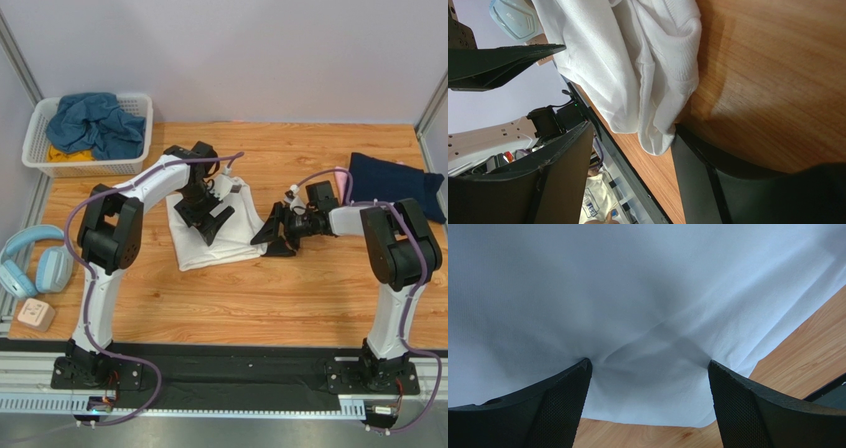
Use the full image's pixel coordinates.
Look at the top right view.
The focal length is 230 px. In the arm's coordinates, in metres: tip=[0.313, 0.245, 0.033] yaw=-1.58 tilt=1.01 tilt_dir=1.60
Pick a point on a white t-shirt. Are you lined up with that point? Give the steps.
White t-shirt: pixel (637, 68)
Going straight down, the gripper lands at: (631, 125)
Offset right in the image ≈ -0.006 m, after correcting for the viewing angle (in raw pixels, the point is right of the landing spot)
Offset up in the image ≈ 0.042 m
Image right, in the arm's axes = (cos(yaw), sin(yaw)) = (cos(-1.58), sin(-1.58)) = (-0.009, -1.000)
Image up, in the arm's axes = (-sin(yaw), cos(yaw)) = (1.000, -0.009)
Move = offset right × image right + offset up × image up = -0.006 × (-0.009, -1.000) + 0.042 × (1.000, -0.009) = (0.042, 0.006) m
Goal = tip + move = (0.313, 0.245) + (0.042, 0.006) = (0.355, 0.251) m
Distance to move = √(0.042² + 0.006²) = 0.042 m
Lined up (within 0.02 m)? 0.042 ≥ 0.02, so no
